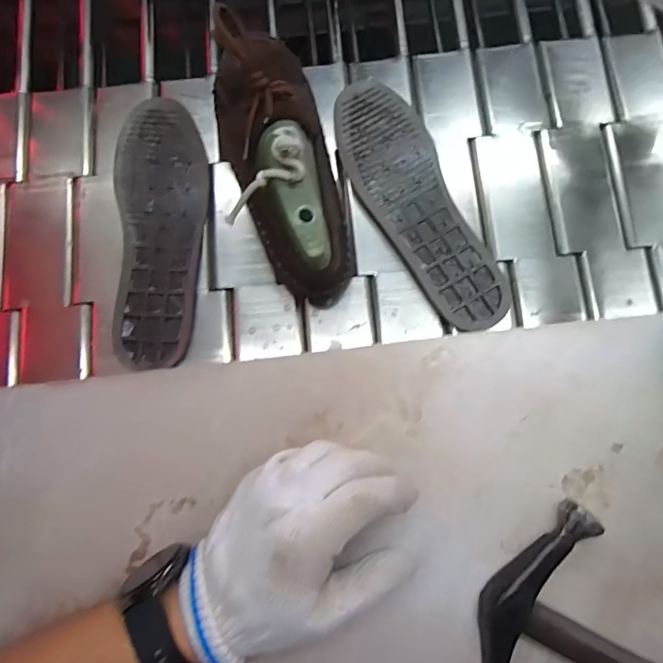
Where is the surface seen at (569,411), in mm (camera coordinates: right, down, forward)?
(177, 59, 337)

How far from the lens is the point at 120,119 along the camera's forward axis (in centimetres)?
43.8

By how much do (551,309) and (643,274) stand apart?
0.093 metres

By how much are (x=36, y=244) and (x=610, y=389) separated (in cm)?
52.2

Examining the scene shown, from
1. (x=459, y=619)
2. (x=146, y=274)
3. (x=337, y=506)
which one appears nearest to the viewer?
(x=337, y=506)

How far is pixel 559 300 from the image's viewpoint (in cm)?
40.8

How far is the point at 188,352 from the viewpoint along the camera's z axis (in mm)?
401

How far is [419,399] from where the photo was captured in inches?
13.44

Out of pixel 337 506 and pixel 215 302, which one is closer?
pixel 337 506

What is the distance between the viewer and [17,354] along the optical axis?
409 mm

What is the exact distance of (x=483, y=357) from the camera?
0.345 metres

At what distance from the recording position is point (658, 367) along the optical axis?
34.3 cm

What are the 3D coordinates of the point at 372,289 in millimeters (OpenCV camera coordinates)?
(37, -39, 415)

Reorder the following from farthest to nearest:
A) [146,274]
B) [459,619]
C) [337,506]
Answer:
[146,274] → [459,619] → [337,506]

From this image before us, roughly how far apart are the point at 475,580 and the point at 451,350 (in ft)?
0.537

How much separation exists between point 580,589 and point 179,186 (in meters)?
0.462

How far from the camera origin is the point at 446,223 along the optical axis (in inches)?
16.32

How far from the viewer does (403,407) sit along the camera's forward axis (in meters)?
0.341

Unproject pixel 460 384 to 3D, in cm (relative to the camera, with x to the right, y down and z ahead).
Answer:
(9.7, 4.0, 34.1)

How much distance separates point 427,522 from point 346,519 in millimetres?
96

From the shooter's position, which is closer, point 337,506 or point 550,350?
point 337,506

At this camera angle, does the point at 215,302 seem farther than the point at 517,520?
Yes

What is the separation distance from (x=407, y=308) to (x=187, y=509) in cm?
24.2
